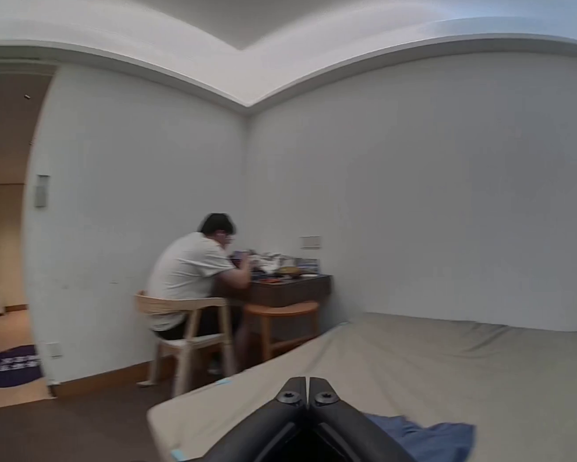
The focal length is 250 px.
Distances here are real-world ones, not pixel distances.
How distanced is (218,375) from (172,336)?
0.545 meters

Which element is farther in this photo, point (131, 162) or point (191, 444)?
point (131, 162)

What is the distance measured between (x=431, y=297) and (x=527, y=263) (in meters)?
0.649

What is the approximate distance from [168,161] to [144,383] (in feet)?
5.539

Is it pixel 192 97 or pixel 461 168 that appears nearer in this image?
pixel 461 168

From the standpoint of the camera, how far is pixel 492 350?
766mm

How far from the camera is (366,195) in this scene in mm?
1685

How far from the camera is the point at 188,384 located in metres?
1.095

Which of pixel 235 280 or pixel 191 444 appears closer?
pixel 191 444

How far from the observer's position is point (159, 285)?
1288 millimetres

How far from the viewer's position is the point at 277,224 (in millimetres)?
2193

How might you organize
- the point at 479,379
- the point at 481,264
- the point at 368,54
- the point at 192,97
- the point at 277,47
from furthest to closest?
the point at 192,97 → the point at 277,47 → the point at 368,54 → the point at 481,264 → the point at 479,379

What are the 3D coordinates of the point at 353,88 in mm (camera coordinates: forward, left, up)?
(1783, -485, 1151)

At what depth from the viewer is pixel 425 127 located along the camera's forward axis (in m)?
1.428

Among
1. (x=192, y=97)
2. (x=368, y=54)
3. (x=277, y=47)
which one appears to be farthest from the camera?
(x=192, y=97)

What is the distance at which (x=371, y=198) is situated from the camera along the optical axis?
166.0 cm

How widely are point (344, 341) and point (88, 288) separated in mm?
1632

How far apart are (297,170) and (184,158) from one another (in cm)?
95.9

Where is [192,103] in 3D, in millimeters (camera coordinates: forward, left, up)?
(2057, 888, 1184)

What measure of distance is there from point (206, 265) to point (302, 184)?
3.421 feet

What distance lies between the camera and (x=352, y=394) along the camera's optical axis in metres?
0.635

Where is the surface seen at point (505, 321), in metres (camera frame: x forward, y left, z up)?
(1.027, -1.259, -0.482)

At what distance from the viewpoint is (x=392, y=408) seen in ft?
1.762
